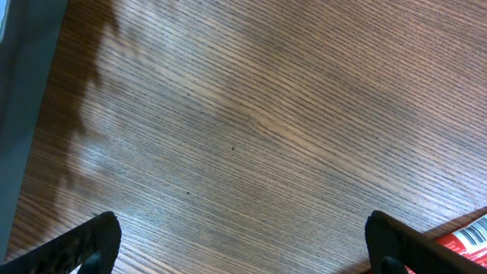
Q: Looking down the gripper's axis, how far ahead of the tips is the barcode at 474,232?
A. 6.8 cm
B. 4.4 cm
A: B
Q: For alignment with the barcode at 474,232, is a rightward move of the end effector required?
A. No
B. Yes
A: B
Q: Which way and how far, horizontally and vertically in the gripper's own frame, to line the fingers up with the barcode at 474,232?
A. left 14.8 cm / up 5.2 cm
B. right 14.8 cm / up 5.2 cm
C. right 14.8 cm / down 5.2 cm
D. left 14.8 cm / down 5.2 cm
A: C
